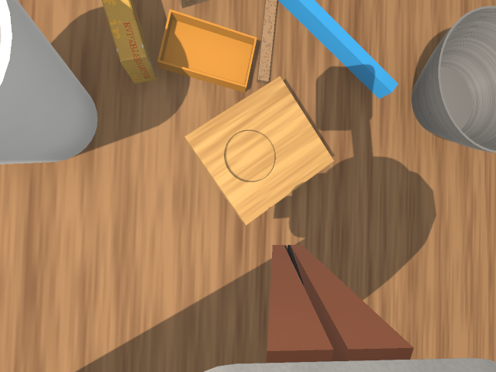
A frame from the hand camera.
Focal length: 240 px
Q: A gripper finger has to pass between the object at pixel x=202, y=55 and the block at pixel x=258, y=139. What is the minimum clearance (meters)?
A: Roughly 0.008 meters
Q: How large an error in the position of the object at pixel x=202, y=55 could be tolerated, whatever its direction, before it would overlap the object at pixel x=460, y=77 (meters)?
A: Roughly 0.128 meters
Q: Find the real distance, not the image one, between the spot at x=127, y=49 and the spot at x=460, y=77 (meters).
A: Roughly 0.278 meters
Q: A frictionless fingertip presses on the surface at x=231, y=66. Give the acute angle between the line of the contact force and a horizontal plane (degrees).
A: Roughly 90 deg
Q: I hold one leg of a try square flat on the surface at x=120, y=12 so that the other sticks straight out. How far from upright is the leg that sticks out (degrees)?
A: Roughly 0 deg
